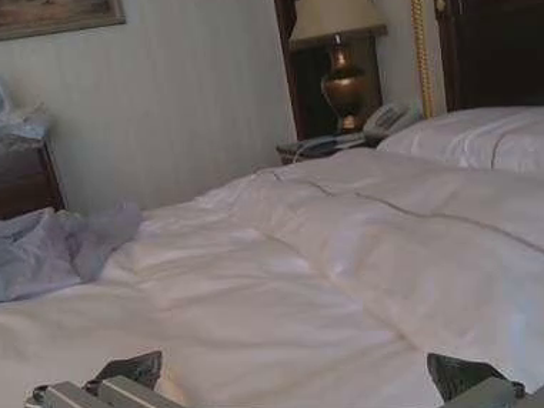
Q1. depth from camera for the spot at pixel x=184, y=344
Report lengths in metres.
A1. 0.70

Q2. depth from camera for the spot at pixel x=331, y=7
Report lengths in metres.
A2. 2.32

Q3. depth from camera for the spot at pixel x=471, y=120
Report lengths in metres.
A3. 1.69

Q4. depth from camera for the spot at pixel x=299, y=80
Report lengths in metres.
A4. 3.65

Q5. depth from camera for the spot at pixel x=361, y=4
Report lengths in metres.
A5. 2.33

Q6. depth from camera for the spot at pixel x=73, y=161
Report lengths in metres.
A6. 3.40

Q7. How far is the spot at pixel x=257, y=234 from me, looking through this camera (metres)?
A7. 1.18

